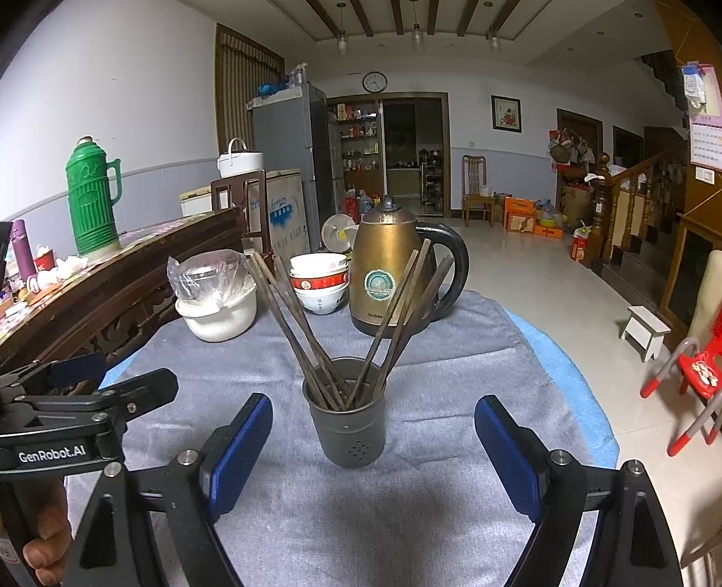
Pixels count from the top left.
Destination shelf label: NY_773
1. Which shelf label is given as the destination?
The destination shelf label is NY_773.
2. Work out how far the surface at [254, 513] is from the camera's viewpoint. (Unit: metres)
0.23 meters
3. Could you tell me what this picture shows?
A gripper reaches over a cloth-covered table set with various household items, in a large room with a staircase on the right and a refrigerator at the back.
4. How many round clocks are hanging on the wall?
Just one
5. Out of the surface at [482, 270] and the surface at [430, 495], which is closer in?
the surface at [430, 495]
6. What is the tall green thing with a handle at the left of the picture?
A thermos flask
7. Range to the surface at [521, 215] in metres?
3.55 meters
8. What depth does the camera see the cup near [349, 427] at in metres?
0.25 meters
